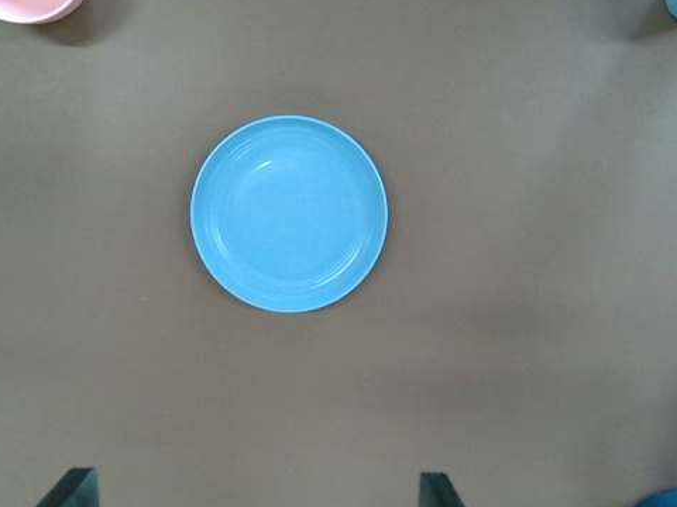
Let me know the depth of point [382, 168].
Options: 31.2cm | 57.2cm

57.2cm

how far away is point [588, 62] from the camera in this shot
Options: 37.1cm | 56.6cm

56.6cm

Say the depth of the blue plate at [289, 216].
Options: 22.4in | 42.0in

22.4in

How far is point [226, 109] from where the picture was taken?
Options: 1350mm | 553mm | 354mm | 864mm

553mm

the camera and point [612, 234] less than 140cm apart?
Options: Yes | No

Yes

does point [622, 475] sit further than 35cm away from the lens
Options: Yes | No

Yes

